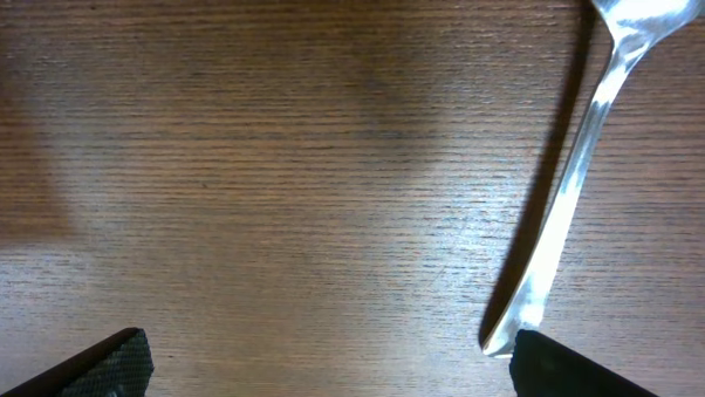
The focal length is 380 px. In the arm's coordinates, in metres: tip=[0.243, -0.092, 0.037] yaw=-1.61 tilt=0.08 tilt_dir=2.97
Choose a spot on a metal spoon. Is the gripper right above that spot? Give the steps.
Metal spoon: pixel (641, 21)
Where the gripper would land: (328, 238)
Error right in the image ~ 0.079 m
Error up in the image ~ 0.072 m
Image right, in the arm's axes = (cos(yaw), sin(yaw)) = (cos(-1.61), sin(-1.61)) = (-0.039, -0.999)
Image up, in the arm's axes = (-sin(yaw), cos(yaw)) = (0.999, -0.039)
Move = error right * image right + error up * image up = 0.079 * (-0.039, -0.999) + 0.072 * (0.999, -0.039) = (0.069, -0.082) m
Target = tip + move = (0.243, -0.092) + (0.069, -0.082) = (0.312, -0.174) m
Length of the move = sqrt(0.069**2 + (-0.082)**2) = 0.107 m
Lined up (within 0.02 m)? 0.107 >= 0.02, so no
